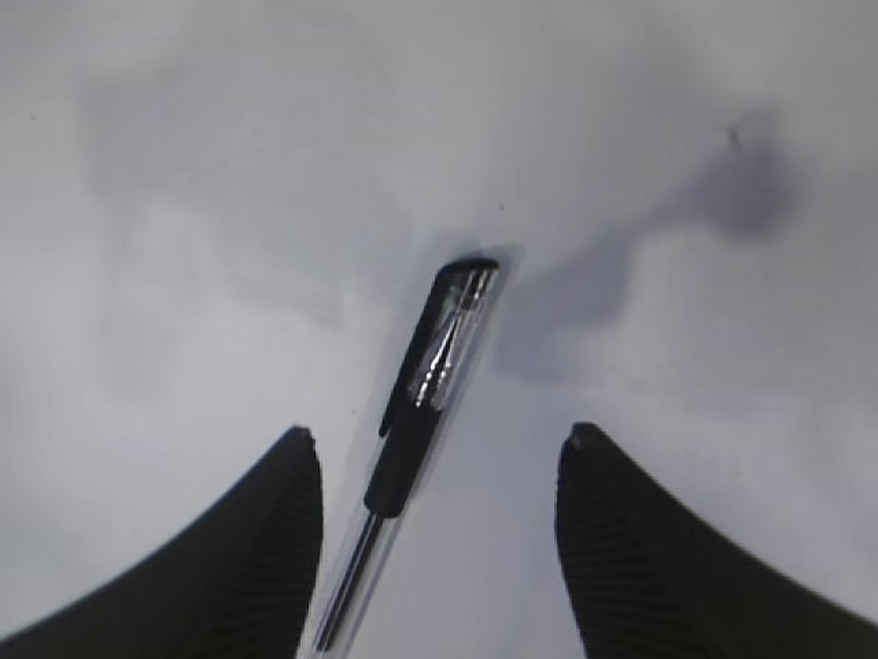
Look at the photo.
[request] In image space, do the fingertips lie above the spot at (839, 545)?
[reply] yes
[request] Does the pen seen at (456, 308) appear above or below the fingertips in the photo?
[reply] above
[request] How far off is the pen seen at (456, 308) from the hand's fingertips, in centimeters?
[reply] approx. 4.2 cm
